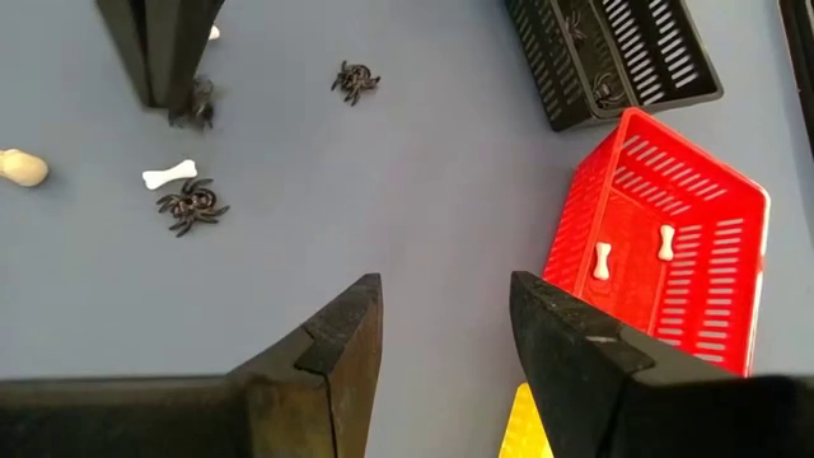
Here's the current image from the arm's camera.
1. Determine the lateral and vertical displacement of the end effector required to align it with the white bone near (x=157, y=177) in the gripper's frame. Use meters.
left: 0.139 meters, up: 0.005 meters
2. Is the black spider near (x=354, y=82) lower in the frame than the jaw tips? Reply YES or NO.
NO
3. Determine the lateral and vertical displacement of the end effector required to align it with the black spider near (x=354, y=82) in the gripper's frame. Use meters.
left: 0.043 meters, up: 0.050 meters
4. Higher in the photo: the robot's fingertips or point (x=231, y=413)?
the robot's fingertips
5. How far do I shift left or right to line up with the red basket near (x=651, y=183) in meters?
right: 0.157 meters
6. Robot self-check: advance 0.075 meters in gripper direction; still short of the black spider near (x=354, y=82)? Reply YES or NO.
YES
